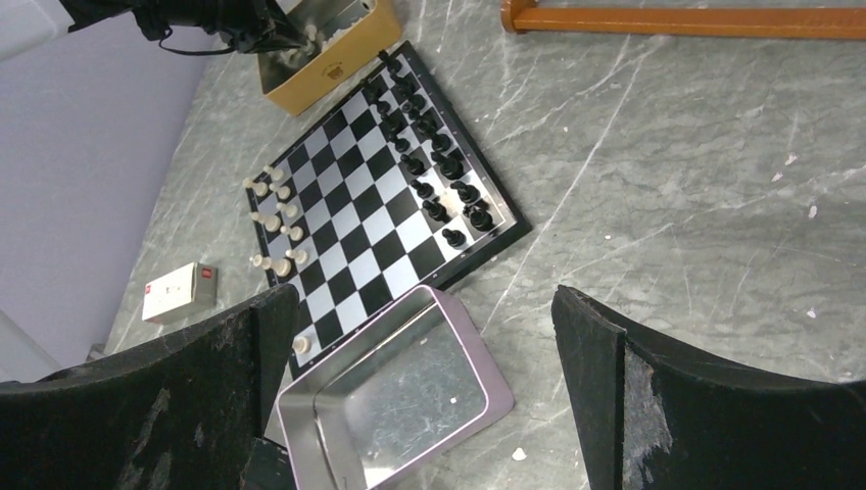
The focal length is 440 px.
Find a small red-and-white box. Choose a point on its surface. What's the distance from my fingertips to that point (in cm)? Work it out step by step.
Where the fingertips would meet: at (423, 298), depth: about 14.9 cm
Small red-and-white box: at (179, 293), depth: about 56.0 cm
Ahead = object depth - fingertip depth = 56.0 - 14.9 = 41.1 cm
Right of the fingertips: about -32.7 cm
Down from the fingertips: about 4.6 cm
Straight-line distance = sqrt(ahead^2 + right^2 + down^2) = sqrt(41.1^2 + (-32.7)^2 + 4.6^2) = 52.7 cm
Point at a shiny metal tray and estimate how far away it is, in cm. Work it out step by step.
Pixel: (406, 390)
Opposite edges: (289, 455), (481, 339)
Apparent size = sqrt((481 - 289)^2 + (455 - 339)^2) = 224 px
Actual size: about 19.9 cm
Distance = focal length * actual size / apparent size = 440 * 19.9 / 224 = 39.1 cm
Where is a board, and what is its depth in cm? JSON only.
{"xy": [374, 244], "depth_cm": 44.3}
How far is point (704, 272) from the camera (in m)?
0.31
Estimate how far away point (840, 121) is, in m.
0.29
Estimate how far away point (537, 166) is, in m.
0.40
